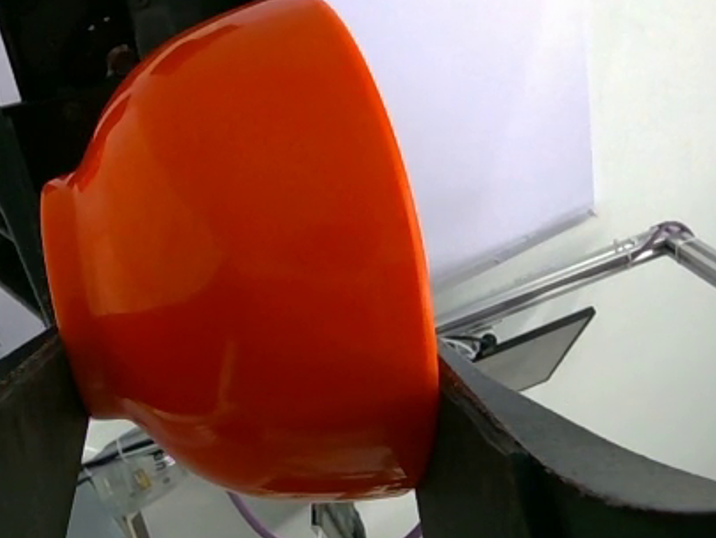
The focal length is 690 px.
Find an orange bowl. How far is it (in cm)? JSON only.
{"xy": [236, 259], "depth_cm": 10.6}
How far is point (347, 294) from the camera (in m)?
0.10
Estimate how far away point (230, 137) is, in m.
0.11
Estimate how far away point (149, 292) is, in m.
0.11
